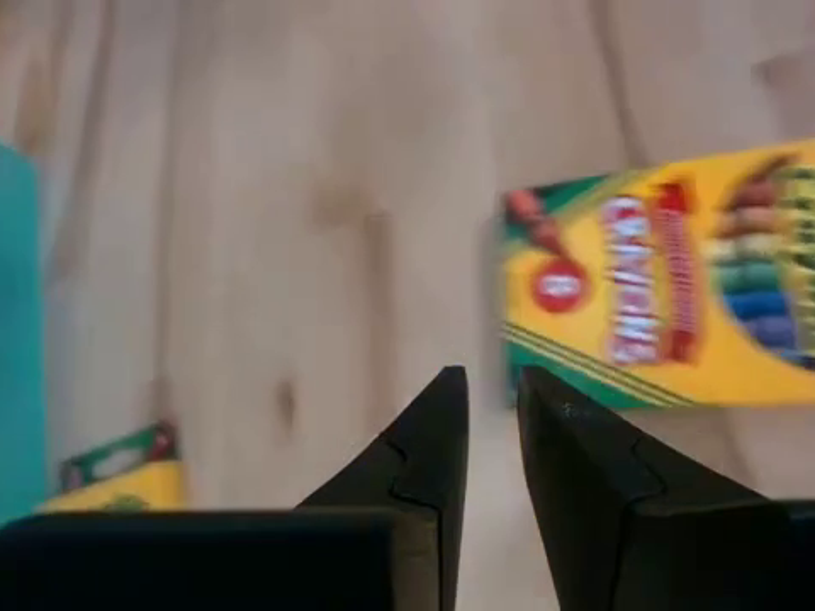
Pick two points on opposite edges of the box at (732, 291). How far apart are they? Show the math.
Real span ≈ 7.1 cm
Endpoints: (726, 152), (738, 403)
Span in the image = √((738 - 726)² + (403 - 152)²) = 251 px
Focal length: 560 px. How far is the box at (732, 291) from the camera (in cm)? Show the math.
Depth = focal length × real span / span in the image = 560 × 7.1 / 251 = 15.8 cm
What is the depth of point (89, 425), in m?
0.249
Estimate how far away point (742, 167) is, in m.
0.156
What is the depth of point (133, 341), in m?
0.252
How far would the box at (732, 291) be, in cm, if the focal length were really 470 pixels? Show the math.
Depth = focal length × real span / span in the image = 470 × 7.1 / 251 = 13.3 cm
